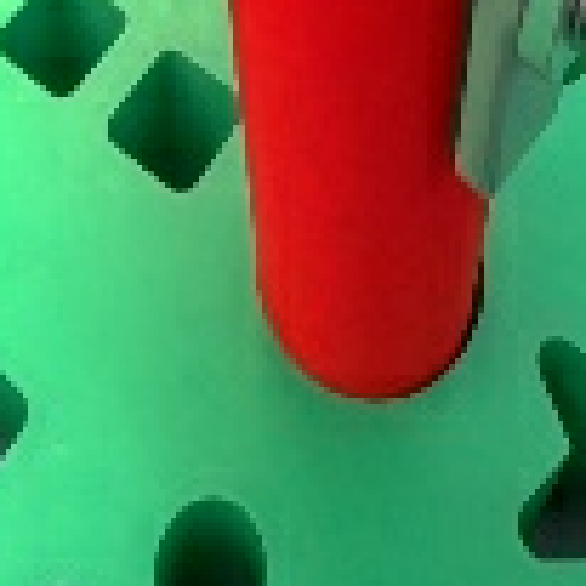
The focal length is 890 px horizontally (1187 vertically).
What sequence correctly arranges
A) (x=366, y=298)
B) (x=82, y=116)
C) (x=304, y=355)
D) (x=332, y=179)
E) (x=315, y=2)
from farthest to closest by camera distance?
(x=82, y=116) → (x=304, y=355) → (x=366, y=298) → (x=332, y=179) → (x=315, y=2)

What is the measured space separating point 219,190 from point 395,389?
0.06m

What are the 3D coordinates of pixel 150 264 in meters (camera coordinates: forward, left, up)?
(0.204, 0.032, 0.005)

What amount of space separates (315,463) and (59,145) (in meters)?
0.09

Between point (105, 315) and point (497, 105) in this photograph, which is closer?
point (497, 105)

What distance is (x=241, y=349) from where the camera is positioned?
19.7 centimetres

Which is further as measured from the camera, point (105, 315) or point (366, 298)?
point (105, 315)

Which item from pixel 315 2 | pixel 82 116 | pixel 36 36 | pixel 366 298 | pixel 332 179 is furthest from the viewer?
pixel 36 36

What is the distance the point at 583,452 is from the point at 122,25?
145 mm

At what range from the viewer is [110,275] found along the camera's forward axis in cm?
20.3

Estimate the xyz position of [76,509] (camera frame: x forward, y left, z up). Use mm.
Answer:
(183, 43, -32)

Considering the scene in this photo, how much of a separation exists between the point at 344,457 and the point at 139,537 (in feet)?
0.14

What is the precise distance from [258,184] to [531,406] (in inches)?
2.83

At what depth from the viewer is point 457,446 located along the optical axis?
0.19 metres

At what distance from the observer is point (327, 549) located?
0.18 metres

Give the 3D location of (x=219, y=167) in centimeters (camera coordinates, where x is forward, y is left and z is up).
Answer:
(21.4, 1.8, 2.3)

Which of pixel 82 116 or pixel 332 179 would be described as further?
pixel 82 116

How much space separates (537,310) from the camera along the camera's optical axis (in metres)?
0.20

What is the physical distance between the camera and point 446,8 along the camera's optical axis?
0.12 meters

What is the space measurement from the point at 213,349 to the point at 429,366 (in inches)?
1.85

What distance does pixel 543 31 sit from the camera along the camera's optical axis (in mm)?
116

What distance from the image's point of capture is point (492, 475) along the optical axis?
0.612 feet

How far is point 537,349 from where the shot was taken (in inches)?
7.77
